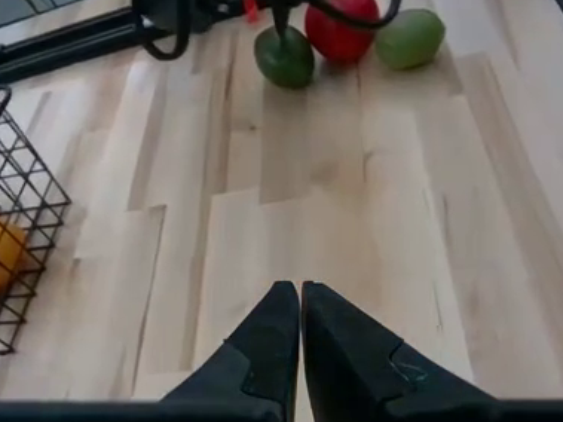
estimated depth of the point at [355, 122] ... 422 mm
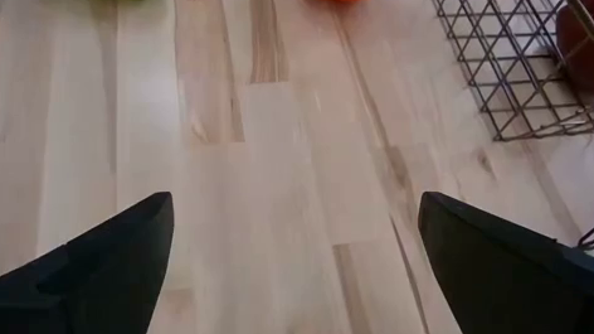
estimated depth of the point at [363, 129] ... 305 mm
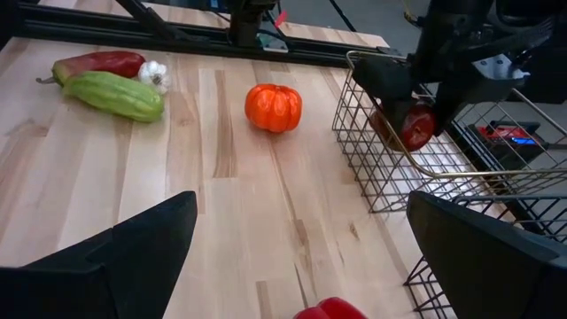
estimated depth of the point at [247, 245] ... 305 mm
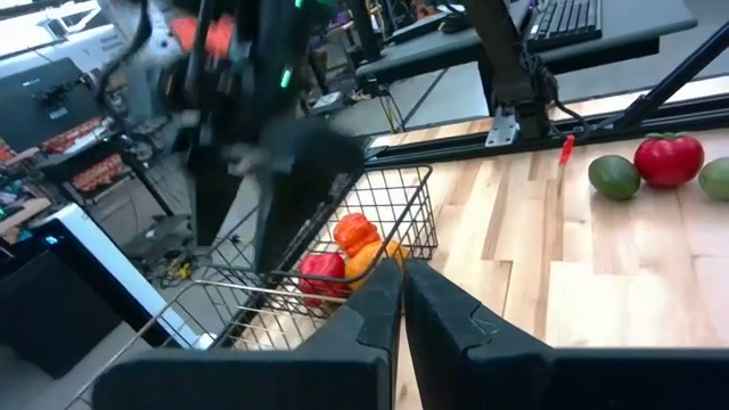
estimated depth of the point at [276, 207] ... 227 mm
